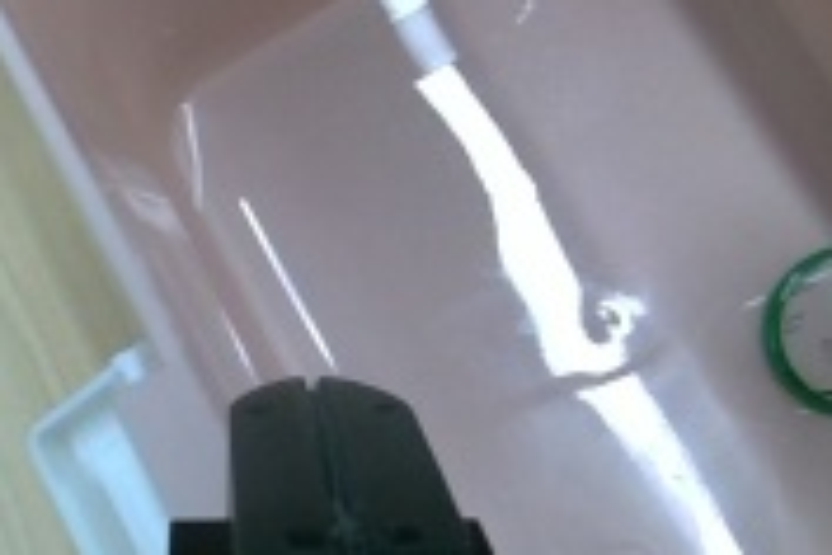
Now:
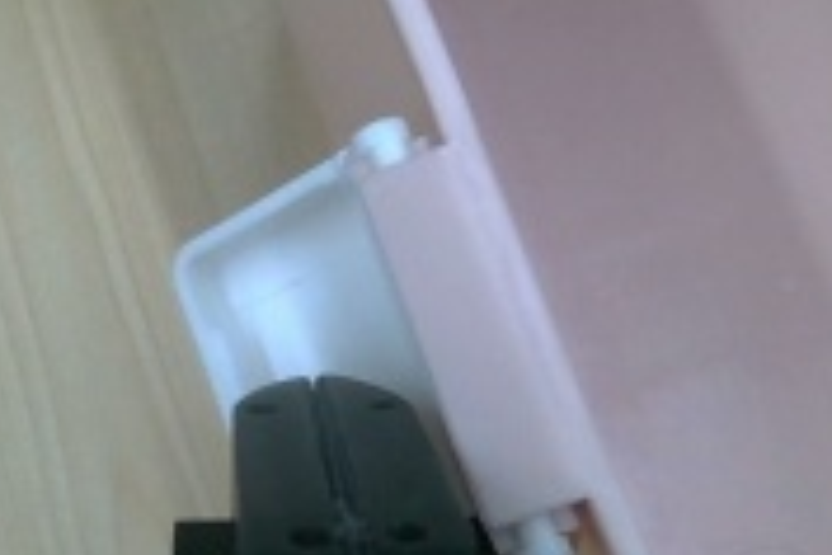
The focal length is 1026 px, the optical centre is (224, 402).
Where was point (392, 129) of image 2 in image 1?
[131, 359]
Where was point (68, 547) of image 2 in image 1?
out of view
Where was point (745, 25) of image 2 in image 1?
[537, 108]
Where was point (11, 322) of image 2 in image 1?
out of view
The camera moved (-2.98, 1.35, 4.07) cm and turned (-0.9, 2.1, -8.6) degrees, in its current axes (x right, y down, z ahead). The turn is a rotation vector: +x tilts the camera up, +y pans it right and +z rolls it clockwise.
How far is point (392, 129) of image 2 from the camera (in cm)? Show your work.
In image 1: (131, 359)
Lens distortion: small
With the camera's turn undone = (131, 359) rotated by (0.9, -2.1, 8.6) degrees = (102, 326)
Parallax in x = 102 - 392 = -290 px
Pixels from centre = 102 - 224 = -122 px
Depth = (focal length * move right - pixels from centre * move ahead) / parallax = (1026 * (-2.98) - (-122) * 4.07) / (-290) = (-3057.48 - (-496.54)) / (-290) = -2560.94 / (-290) = 8.8 cm
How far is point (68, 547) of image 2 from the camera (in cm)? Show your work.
In image 1: out of view, so can't triangulate
Estimated depth: about 22.1 cm
